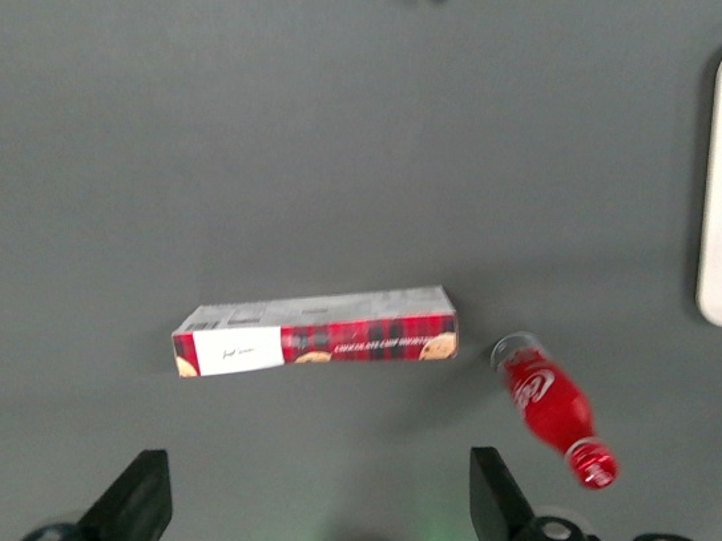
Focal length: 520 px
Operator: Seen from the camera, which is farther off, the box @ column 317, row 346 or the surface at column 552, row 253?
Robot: surface at column 552, row 253
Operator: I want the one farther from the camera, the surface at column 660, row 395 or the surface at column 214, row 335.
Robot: surface at column 660, row 395
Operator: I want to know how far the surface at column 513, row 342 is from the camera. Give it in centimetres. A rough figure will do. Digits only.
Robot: 49
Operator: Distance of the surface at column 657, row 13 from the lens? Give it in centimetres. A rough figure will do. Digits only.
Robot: 44
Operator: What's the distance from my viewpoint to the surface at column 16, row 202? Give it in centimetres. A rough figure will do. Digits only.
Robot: 48
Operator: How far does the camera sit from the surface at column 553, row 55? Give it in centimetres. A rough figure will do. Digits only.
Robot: 45
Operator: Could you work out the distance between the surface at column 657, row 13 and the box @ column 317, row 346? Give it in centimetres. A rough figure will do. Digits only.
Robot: 40
